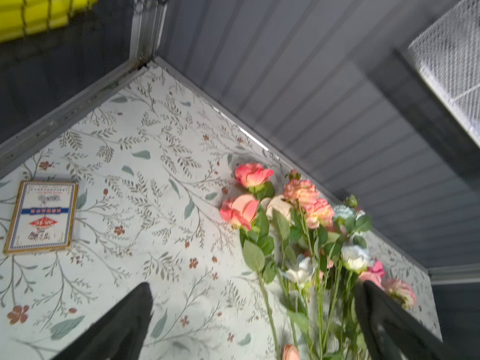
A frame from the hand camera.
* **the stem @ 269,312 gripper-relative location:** right: 32mm, then down: 312mm, then forward: 184mm
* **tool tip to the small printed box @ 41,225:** 326mm
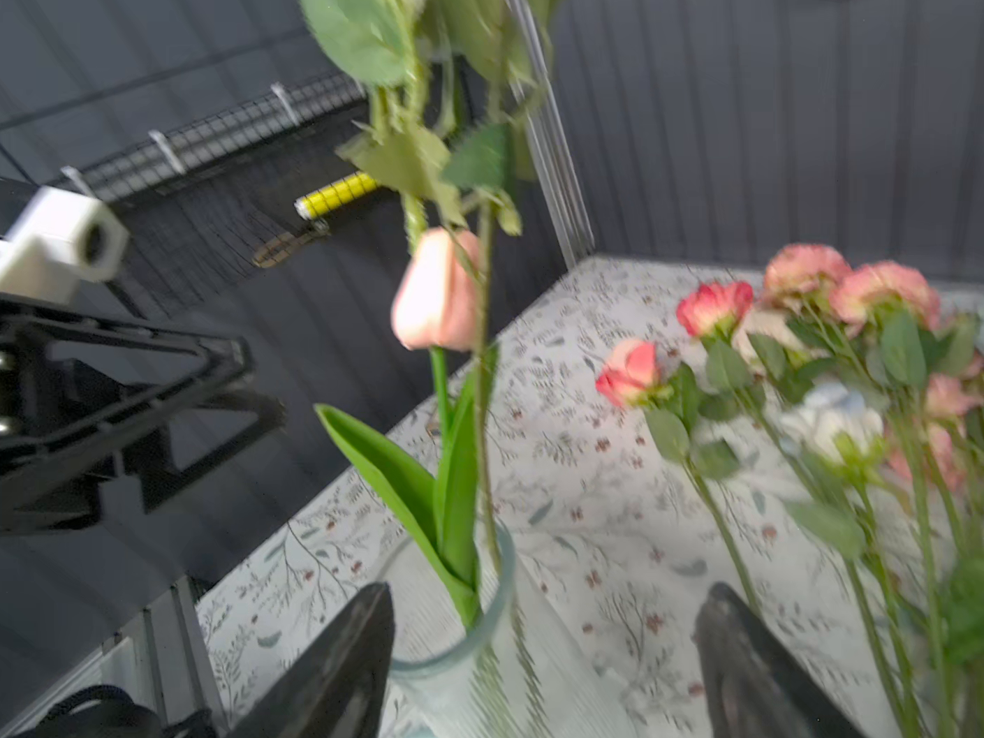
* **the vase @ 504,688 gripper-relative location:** left: 15mm, then down: 106mm, then forward: 44mm
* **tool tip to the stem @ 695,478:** 352mm
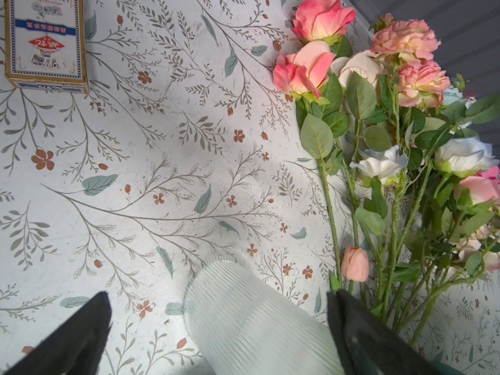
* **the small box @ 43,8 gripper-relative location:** left: 158mm, then up: 123mm, then forward: 186mm
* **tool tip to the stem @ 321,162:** 280mm
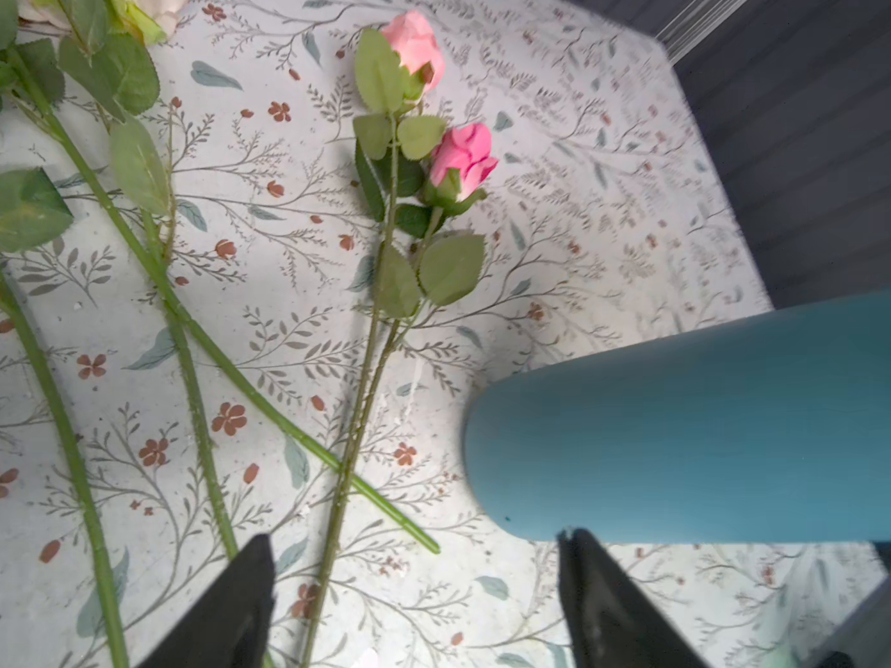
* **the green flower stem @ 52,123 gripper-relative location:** left: 188mm, then up: 68mm, then forward: 183mm
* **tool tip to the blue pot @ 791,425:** 131mm
